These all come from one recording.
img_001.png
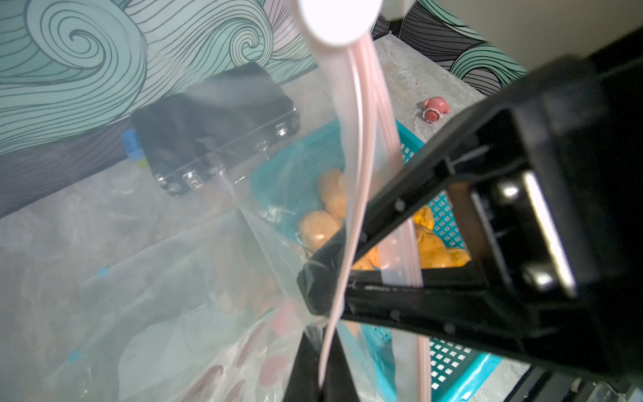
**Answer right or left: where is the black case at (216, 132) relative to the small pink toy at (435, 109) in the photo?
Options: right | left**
left

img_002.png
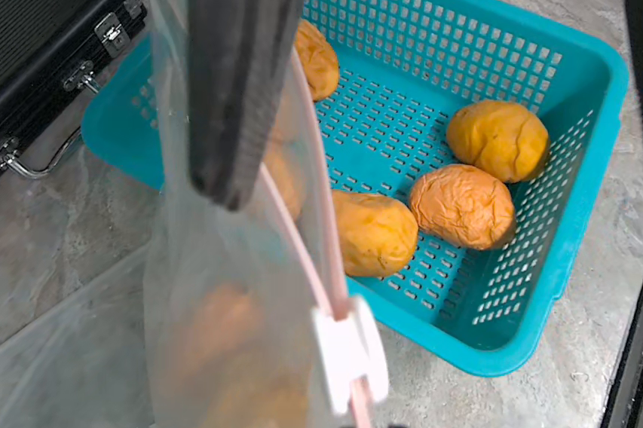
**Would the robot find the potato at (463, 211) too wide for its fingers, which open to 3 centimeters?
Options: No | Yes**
Yes

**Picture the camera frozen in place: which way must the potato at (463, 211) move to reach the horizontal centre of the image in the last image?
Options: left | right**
left

